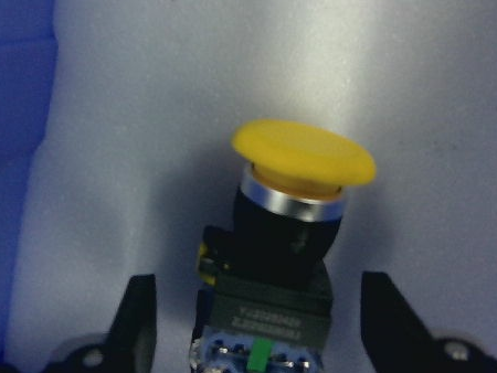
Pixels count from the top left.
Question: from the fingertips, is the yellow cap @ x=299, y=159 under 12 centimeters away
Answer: yep

